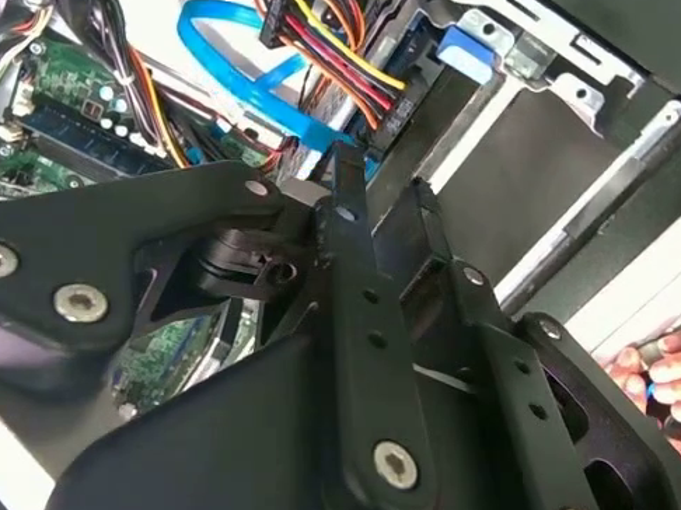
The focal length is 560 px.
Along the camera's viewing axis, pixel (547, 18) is 0.14 meters out.
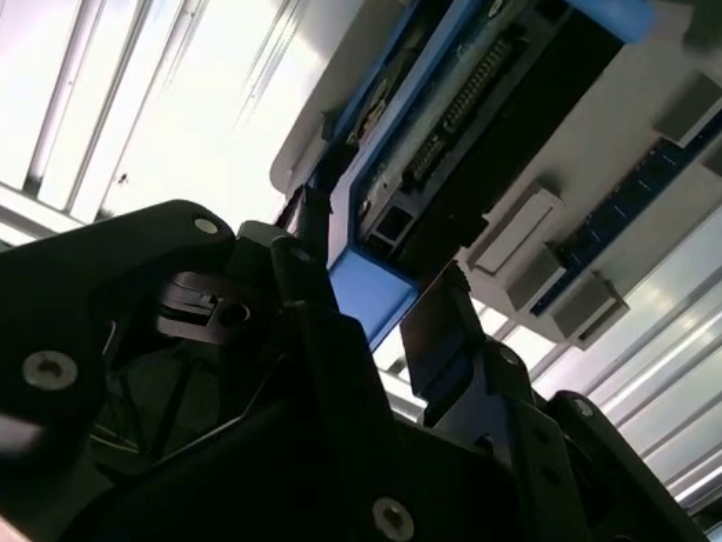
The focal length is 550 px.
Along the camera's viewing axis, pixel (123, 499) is 0.06 meters out.
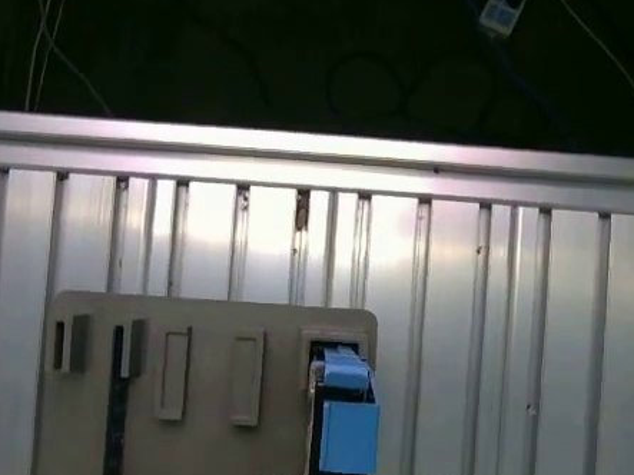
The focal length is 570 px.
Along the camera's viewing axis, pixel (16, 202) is 0.37 meters out.
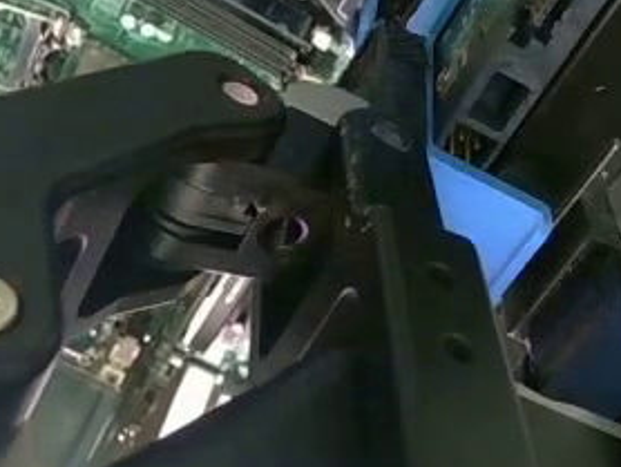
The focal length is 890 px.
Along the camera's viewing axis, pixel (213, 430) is 0.08 meters out.
